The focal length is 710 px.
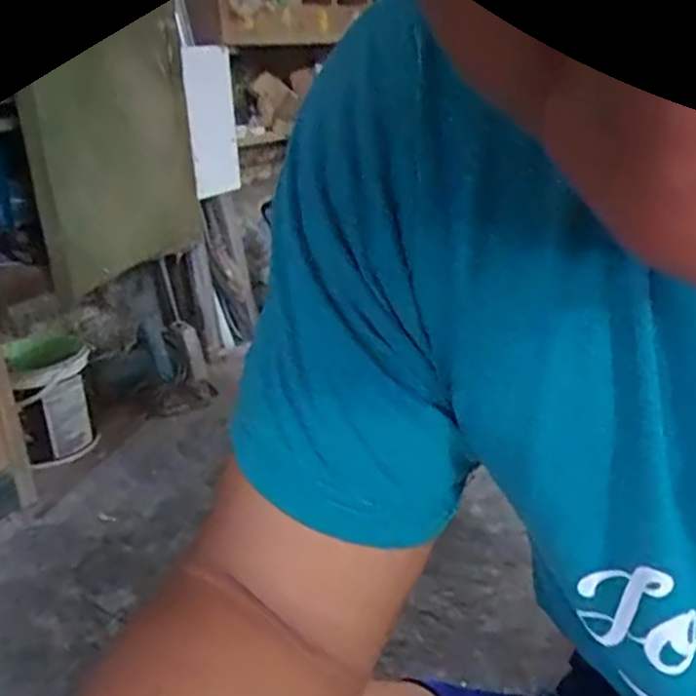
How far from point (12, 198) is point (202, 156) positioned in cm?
35.6

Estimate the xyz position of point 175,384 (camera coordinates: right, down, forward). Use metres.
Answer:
(-0.329, 0.070, 1.353)

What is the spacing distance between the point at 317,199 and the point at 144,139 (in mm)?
1036

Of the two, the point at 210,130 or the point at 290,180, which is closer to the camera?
the point at 290,180

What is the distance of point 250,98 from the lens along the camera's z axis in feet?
5.143

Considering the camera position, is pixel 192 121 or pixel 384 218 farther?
pixel 192 121

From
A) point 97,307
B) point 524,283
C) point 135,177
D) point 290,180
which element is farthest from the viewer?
point 97,307

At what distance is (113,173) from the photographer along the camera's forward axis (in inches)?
43.32

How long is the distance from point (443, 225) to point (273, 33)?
1.398m

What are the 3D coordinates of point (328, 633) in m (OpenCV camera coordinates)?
(-0.009, 0.129, 0.320)

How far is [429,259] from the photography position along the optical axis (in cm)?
23.8

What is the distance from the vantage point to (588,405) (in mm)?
236

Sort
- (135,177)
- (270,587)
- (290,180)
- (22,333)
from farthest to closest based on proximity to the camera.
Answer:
(22,333) > (135,177) > (270,587) > (290,180)

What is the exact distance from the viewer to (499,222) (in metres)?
0.229

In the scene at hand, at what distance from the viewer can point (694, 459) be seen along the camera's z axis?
0.732 ft

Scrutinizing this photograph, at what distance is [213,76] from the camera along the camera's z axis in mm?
1423

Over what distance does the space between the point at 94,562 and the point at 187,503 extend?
0.187 meters

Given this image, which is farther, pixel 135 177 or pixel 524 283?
pixel 135 177

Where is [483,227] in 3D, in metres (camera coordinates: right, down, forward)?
(0.044, -0.039, 0.230)

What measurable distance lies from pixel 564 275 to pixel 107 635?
2.830ft

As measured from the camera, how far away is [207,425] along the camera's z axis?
137.0 cm

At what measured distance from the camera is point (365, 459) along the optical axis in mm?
280

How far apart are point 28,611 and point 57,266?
1.582ft
